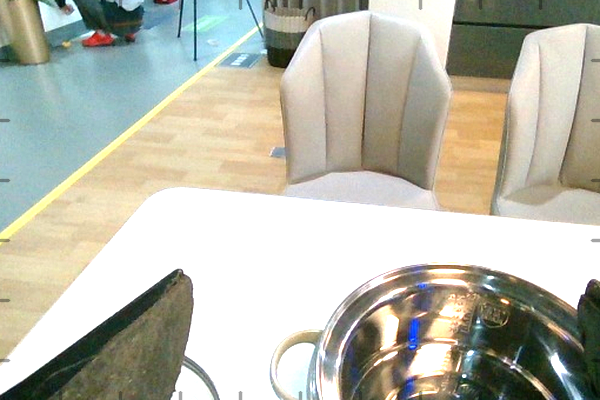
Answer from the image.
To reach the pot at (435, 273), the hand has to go right.
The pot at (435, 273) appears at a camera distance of 433 mm.
